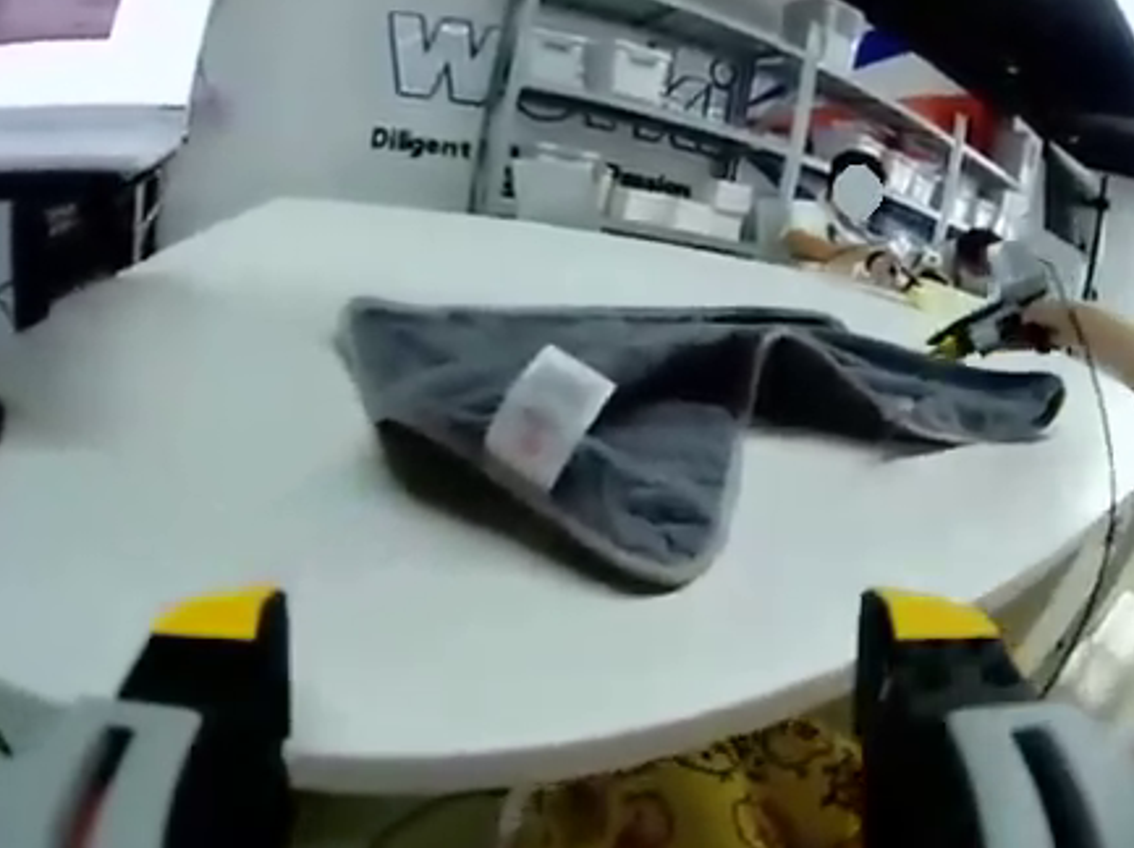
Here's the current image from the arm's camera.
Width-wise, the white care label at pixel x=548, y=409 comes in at three centimetres.
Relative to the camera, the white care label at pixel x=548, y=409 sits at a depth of nineteen centimetres.
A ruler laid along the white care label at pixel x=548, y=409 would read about five centimetres.
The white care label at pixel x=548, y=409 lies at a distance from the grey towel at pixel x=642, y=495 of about five centimetres.
